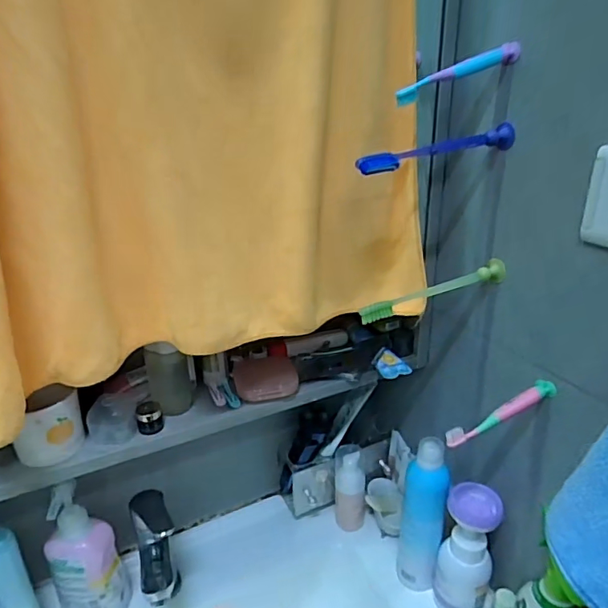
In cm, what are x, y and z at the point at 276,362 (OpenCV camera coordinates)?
(-3.7, 7.8, 67.2)

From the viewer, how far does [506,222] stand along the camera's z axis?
551 mm

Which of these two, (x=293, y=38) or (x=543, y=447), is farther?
(x=543, y=447)

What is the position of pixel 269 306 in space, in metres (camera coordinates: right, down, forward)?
(-0.036, 0.002, 0.527)

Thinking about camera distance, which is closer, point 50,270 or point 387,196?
point 50,270

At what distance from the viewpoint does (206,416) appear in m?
0.603

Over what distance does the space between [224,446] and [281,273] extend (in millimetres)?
384

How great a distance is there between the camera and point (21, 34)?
36.3 centimetres

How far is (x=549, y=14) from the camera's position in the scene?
462mm

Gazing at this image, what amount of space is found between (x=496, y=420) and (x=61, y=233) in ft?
1.473

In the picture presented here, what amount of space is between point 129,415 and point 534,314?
0.463m

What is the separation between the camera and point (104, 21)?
381 mm

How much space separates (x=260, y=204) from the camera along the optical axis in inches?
19.45

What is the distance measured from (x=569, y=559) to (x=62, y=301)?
1.506ft

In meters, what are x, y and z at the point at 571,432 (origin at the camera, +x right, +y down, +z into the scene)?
(0.284, 0.136, 0.528)

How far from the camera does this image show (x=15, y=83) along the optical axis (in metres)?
0.373

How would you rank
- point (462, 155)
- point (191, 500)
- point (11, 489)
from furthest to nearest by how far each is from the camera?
1. point (191, 500)
2. point (462, 155)
3. point (11, 489)

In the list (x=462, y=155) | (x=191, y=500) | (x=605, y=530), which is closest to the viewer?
(x=605, y=530)

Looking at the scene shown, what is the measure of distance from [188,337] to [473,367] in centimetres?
37.3

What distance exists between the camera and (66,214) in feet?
1.349

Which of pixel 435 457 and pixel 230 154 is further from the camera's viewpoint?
pixel 435 457

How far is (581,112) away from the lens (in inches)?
17.76

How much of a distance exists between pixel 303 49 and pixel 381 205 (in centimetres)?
18.3
